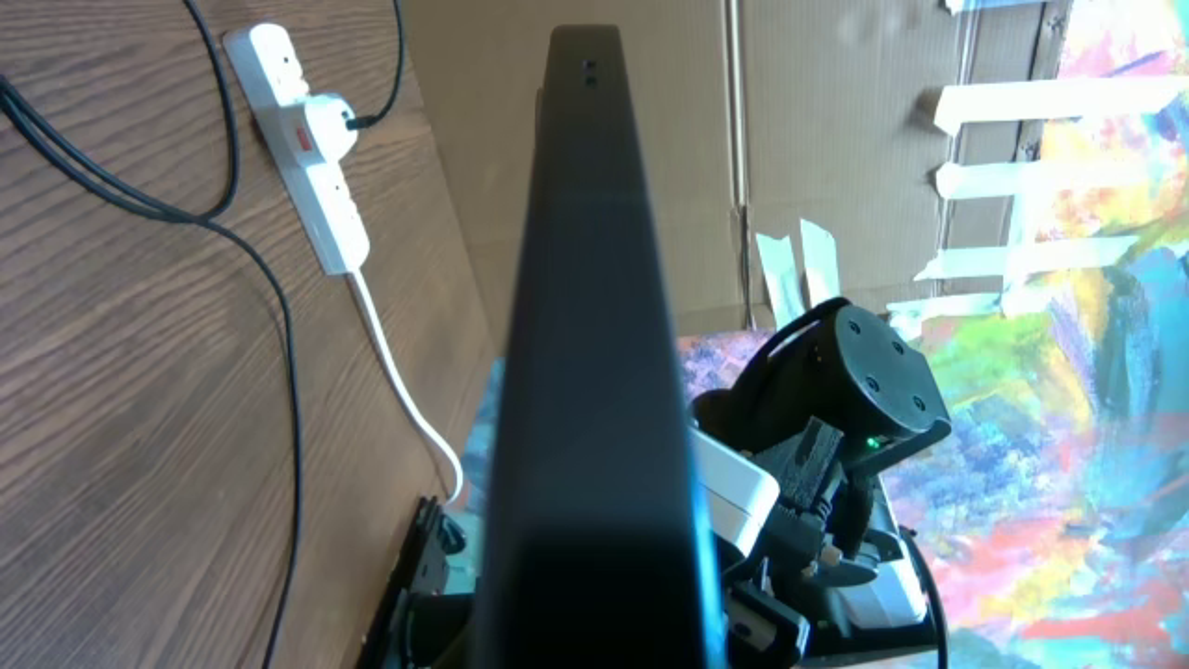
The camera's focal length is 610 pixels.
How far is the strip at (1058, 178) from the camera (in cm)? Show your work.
Physical size: about 31.5 cm
Endpoints: (935, 180), (1148, 178)
Apparent size = sqrt((1148 - 935)^2 + (180 - 178)^2) = 213 px
Depth = focal length * physical size / apparent size = 610 * 31.5 / 213 = 90.2 cm
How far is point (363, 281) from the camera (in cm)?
62.9
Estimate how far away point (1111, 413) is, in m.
1.105
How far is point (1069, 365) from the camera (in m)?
1.055
